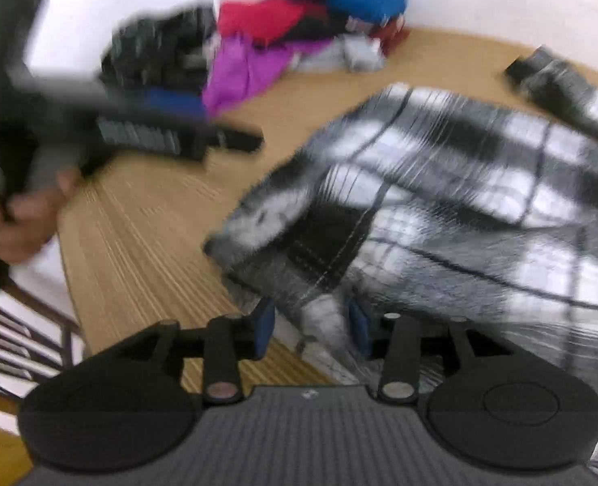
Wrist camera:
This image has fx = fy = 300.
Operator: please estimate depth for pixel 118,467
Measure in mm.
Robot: Around 35 mm
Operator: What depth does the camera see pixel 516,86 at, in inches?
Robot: Around 11.8 in
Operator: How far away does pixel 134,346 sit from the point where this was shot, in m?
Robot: Around 0.077 m
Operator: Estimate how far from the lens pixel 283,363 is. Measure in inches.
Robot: Around 8.2 in
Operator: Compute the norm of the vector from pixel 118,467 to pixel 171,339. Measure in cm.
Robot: Around 4.8 cm
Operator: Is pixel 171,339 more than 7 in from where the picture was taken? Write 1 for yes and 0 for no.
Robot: 0
